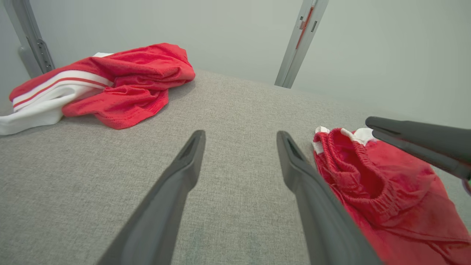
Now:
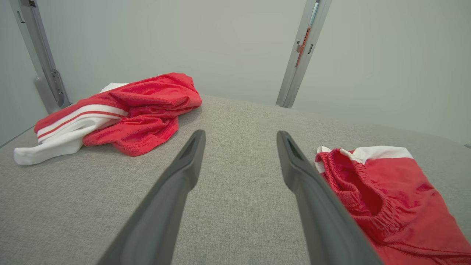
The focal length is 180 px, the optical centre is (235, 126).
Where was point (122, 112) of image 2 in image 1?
[106, 82]
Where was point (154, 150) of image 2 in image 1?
[141, 124]
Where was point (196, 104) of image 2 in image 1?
[188, 77]
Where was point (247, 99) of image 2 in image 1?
[245, 78]
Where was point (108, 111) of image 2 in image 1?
[89, 78]
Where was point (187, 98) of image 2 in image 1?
[178, 68]
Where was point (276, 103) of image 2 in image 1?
[275, 84]
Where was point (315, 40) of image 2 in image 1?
[320, 17]
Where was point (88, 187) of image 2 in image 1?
[66, 160]
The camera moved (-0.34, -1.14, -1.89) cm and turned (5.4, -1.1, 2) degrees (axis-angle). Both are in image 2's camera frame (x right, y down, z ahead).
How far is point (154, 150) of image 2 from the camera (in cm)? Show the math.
Match in image 1: (141, 124)
Lens distortion: small
With the camera's turn undone = (141, 124) rotated by (-5.4, 1.1, -2) degrees = (145, 144)
Disparity in x = 145 − 154 = -9 px, too small to triangulate
Depth by eye ≈ 25.7 cm
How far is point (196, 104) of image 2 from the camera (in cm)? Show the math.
Match in image 1: (188, 77)
Lens distortion: small
With the camera's turn undone = (188, 77) rotated by (-5.4, 1.1, -2) degrees = (191, 97)
Disparity in y = 97 − 104 = -7 px, too small to triangulate
Depth by eye ≈ 33.2 cm
